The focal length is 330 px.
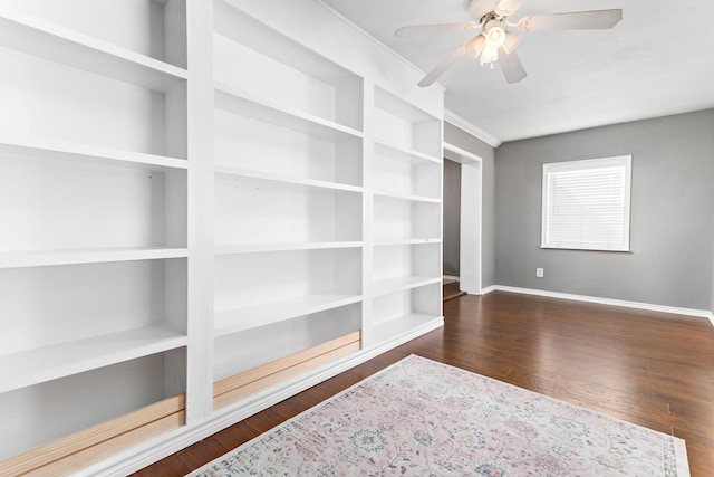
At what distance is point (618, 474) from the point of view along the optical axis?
141cm

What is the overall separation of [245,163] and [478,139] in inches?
157

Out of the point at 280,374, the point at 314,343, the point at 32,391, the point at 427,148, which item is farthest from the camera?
the point at 427,148

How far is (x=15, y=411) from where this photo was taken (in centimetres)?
133

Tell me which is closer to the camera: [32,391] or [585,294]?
[32,391]

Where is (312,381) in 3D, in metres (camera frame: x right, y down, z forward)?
(-0.29, 0.94, 2.18)

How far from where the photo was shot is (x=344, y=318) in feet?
8.57

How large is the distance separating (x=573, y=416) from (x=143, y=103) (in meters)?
2.80

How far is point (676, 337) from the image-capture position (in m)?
3.20

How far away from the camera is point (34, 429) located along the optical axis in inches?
53.9

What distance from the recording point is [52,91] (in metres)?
1.38

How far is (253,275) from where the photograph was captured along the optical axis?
2102mm

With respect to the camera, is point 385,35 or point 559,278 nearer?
point 385,35

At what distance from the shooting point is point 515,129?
15.4 ft

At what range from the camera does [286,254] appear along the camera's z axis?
229 cm

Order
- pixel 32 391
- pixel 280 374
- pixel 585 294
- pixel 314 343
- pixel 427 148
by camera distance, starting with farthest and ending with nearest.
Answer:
pixel 585 294 > pixel 427 148 > pixel 314 343 > pixel 280 374 > pixel 32 391

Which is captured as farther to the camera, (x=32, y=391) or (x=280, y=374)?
(x=280, y=374)

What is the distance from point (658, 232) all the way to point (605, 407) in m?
3.40

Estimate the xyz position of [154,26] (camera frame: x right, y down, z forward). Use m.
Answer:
(-1.01, -1.06, 1.65)

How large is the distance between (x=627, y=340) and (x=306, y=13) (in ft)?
12.6

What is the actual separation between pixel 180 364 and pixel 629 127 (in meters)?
5.59

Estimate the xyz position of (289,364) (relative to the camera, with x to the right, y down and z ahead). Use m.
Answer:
(-0.42, 0.79, 2.08)

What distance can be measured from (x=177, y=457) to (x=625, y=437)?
216 centimetres
